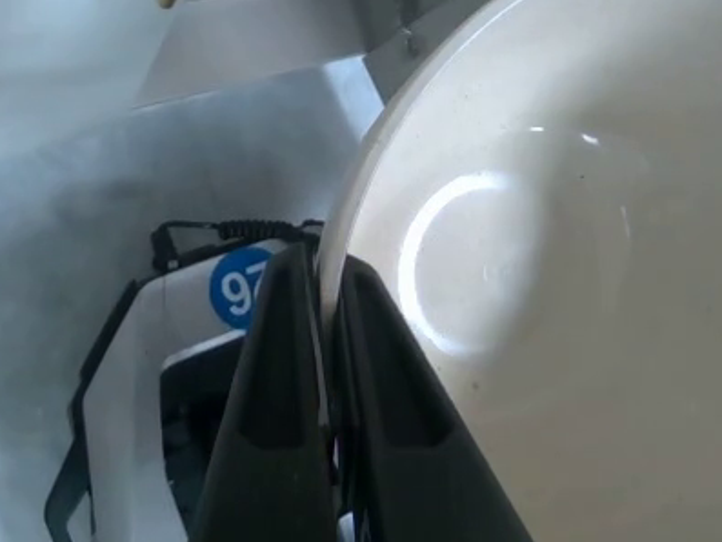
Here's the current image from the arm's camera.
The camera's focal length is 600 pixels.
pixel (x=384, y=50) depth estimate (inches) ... 32
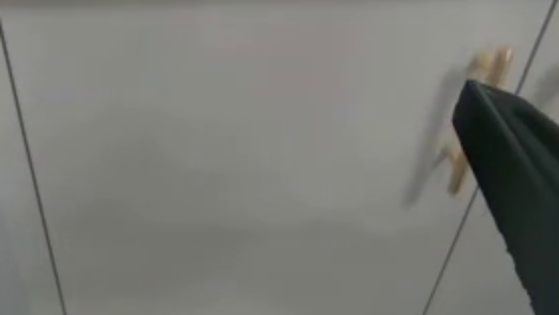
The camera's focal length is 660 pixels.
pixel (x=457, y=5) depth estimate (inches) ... 19
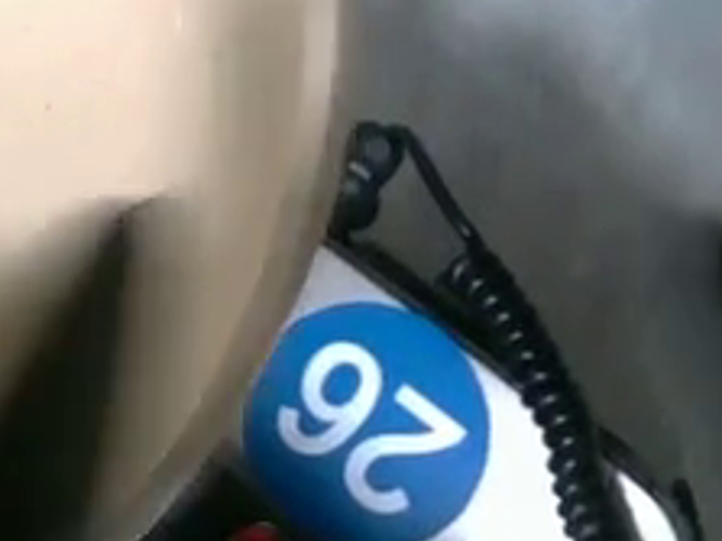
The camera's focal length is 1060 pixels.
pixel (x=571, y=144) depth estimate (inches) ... 24
